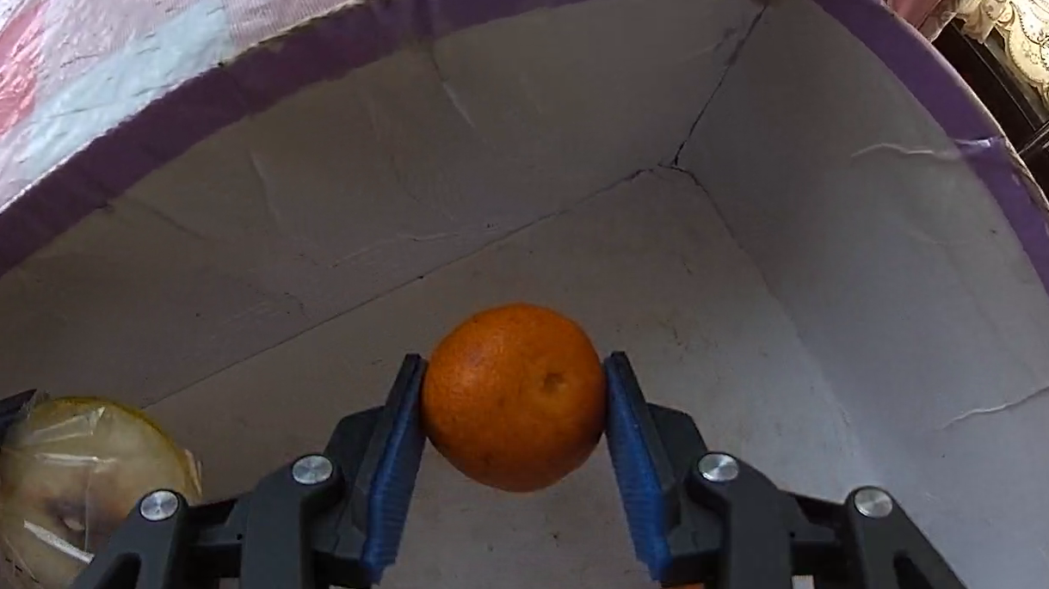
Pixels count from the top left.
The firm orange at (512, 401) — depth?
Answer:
Maybe 10 cm.
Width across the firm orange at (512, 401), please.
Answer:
4 cm or so.
